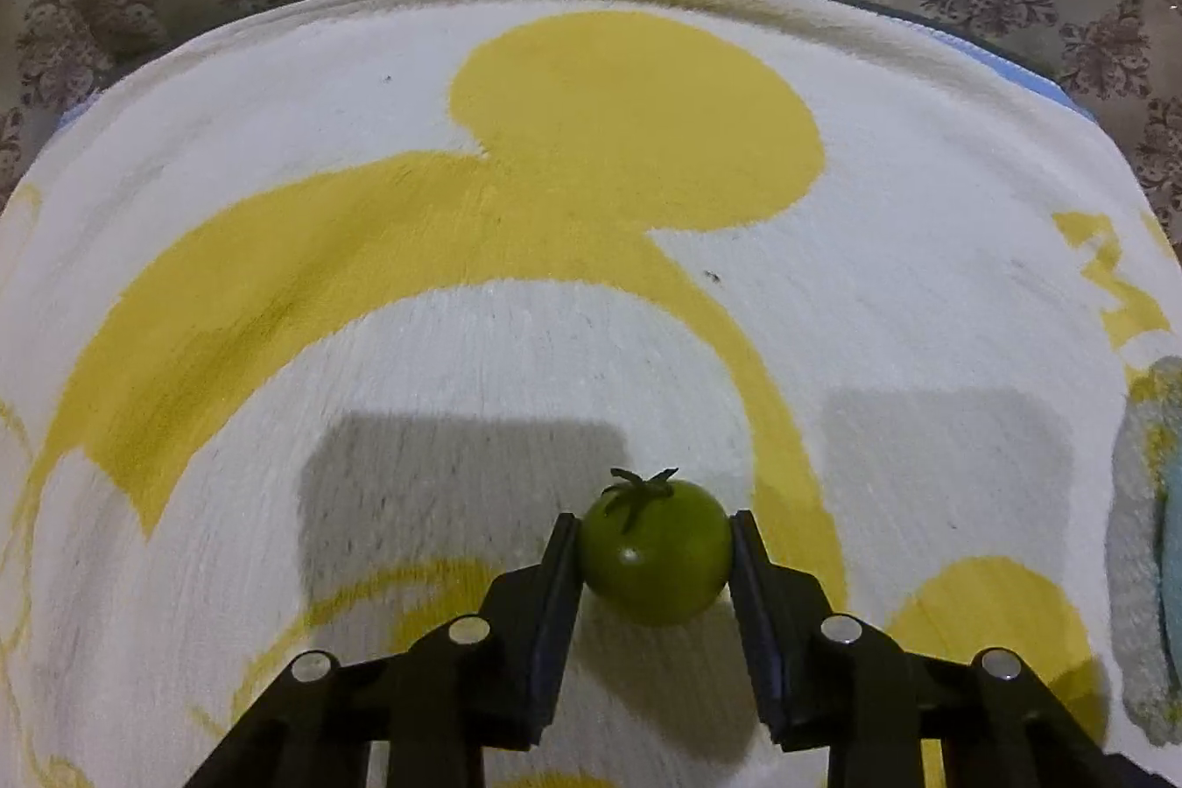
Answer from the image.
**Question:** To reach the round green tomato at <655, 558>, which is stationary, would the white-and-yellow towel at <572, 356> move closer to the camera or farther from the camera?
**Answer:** closer

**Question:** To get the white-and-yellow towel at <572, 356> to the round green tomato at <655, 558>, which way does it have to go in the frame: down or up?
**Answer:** down

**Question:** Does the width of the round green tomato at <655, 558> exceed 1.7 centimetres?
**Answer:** yes

